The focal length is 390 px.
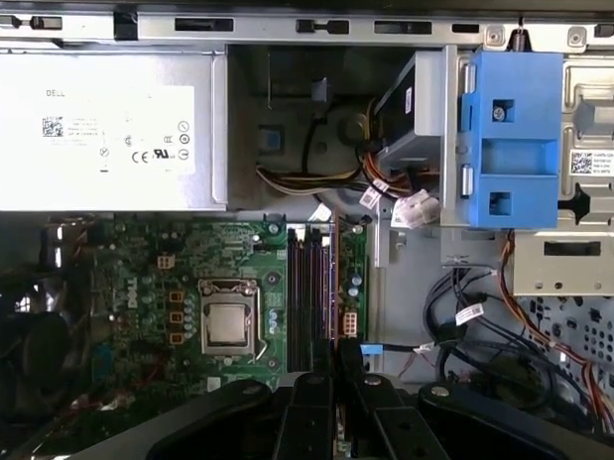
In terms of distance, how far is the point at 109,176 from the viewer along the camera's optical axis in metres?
0.19

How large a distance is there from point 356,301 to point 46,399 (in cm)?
23.4

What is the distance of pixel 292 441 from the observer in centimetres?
8.1

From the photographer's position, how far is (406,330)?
362 mm

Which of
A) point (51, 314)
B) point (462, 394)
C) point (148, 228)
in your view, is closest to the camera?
point (462, 394)

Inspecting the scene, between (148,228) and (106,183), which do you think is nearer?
(106,183)

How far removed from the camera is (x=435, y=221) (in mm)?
211

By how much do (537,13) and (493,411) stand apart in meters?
0.18

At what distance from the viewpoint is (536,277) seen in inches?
7.67

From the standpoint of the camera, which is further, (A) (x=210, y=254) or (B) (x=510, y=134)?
(A) (x=210, y=254)

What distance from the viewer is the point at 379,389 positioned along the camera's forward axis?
0.11 metres

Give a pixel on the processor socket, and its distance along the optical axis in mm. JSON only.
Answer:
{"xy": [226, 322], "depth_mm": 335}

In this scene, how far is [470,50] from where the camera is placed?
0.619 feet

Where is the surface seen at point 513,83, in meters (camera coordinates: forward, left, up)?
(0.182, -0.096, 0.068)

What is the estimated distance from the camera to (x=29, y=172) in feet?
0.62

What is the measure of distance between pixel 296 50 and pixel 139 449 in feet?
0.57

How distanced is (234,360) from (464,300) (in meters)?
0.20

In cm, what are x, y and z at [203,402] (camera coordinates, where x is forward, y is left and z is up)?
(9.8, 2.6, -4.4)
